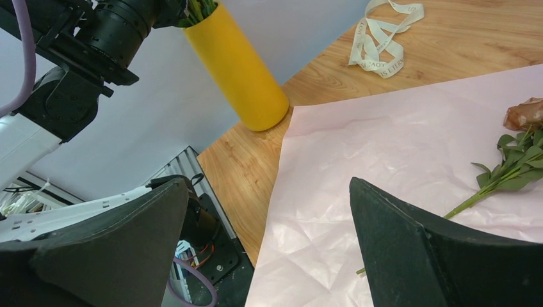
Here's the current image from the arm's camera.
1. When adding a border on one side to centre the paper @ (402, 139), which side is left without a border, right or left?
Left
2. Were the yellow plastic tube vase dragged directly toward the gripper, would it drift left or right in this view?
Right
3. Would pulling the paper @ (402, 139) to the right bring it closer to the centre of the photo?
No
